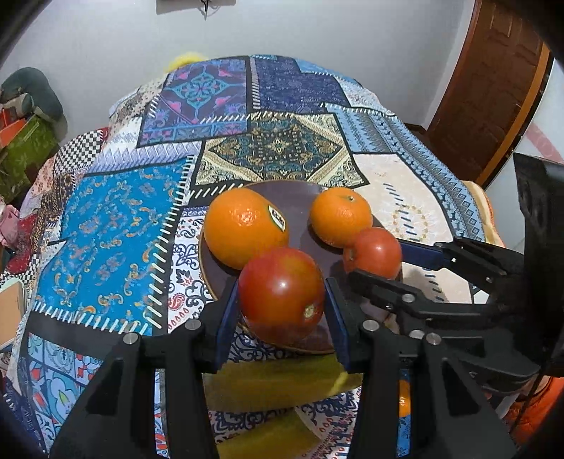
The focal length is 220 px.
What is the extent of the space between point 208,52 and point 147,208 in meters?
1.156

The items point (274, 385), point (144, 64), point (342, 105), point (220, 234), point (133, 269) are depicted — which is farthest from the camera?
point (144, 64)

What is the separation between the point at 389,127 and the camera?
1.266ft

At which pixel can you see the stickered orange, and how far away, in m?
(243, 231), 0.144 m

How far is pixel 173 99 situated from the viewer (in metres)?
0.334

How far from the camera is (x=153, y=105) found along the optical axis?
0.314 meters

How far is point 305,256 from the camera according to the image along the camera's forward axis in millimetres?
113

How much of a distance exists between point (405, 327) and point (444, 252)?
0.087 m

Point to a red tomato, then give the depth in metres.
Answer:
(281, 293), 0.095 metres

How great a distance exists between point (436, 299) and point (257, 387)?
20.5cm

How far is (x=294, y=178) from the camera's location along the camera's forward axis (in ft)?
0.941

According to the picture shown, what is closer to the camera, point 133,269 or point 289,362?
point 289,362

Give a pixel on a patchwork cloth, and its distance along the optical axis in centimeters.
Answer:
(104, 225), 19.9 centimeters

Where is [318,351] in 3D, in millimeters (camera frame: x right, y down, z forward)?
(25, 84, 132)

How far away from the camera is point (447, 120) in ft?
4.596

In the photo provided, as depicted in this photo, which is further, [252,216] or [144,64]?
[144,64]

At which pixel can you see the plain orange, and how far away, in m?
(339, 215), 0.196 m

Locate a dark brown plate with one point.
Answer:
[307, 197]

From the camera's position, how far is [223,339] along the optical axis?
2.96 inches

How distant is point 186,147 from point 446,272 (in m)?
0.420

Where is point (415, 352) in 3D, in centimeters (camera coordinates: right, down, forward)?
(5.0, 4.6, 6.2)

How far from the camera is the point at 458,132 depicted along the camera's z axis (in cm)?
132.1
